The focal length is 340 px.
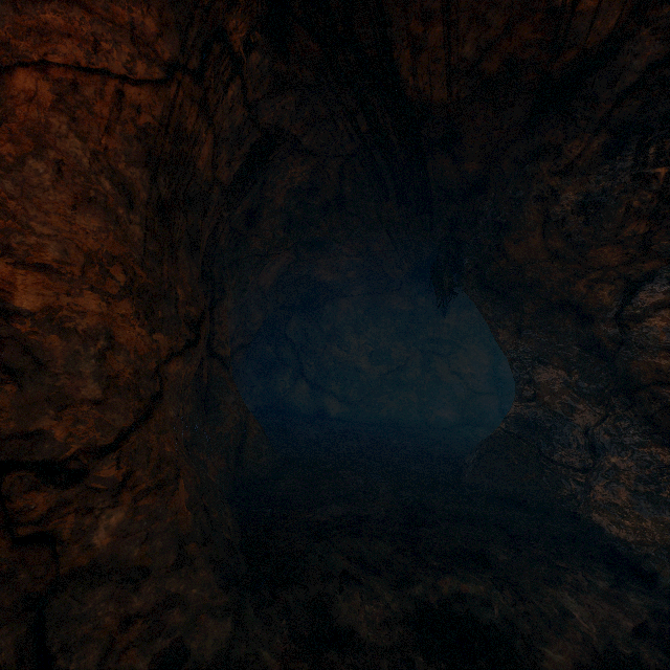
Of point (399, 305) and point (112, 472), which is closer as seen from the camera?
point (112, 472)

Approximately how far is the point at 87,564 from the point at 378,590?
1.97 meters

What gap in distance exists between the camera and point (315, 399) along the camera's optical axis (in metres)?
11.1

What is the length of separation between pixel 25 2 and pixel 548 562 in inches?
222

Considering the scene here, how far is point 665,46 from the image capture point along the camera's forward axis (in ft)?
8.79

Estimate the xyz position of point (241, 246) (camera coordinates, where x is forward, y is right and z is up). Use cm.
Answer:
(574, -160, 152)

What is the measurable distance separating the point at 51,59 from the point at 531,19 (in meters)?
3.30

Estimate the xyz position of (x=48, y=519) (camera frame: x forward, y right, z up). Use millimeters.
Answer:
(1784, -1525, -984)

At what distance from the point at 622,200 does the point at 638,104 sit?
2.75 feet

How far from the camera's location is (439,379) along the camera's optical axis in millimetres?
11484

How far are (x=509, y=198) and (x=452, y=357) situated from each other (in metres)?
7.55

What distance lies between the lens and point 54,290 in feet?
6.39

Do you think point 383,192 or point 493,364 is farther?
point 493,364

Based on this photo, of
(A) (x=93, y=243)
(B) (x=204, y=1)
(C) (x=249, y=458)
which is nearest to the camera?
(A) (x=93, y=243)

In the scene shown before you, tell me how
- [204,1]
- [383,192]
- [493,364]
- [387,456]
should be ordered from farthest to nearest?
[493,364] → [387,456] → [383,192] → [204,1]

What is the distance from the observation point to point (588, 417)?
4730 mm

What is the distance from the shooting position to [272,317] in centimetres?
1024

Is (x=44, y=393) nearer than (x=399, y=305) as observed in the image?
Yes

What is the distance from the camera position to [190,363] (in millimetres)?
3170

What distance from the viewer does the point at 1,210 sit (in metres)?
1.86

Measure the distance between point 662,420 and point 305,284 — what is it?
730 cm

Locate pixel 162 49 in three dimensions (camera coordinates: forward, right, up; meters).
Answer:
(2.23, -1.15, 1.90)

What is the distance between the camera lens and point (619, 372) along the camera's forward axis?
158 inches
